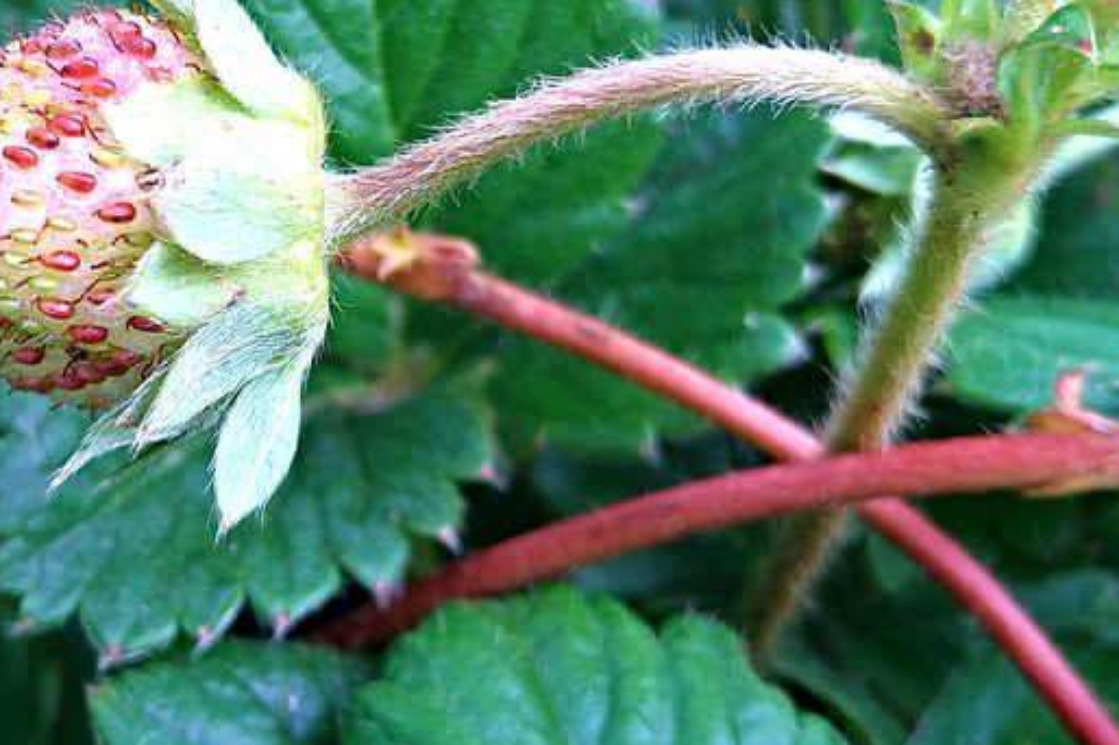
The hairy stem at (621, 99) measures 2 millimeters across.
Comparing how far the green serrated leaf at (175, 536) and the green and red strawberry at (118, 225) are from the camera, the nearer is the green and red strawberry.
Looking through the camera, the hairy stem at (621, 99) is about 89 millimeters away.
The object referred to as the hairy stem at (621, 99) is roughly 27 millimeters long.
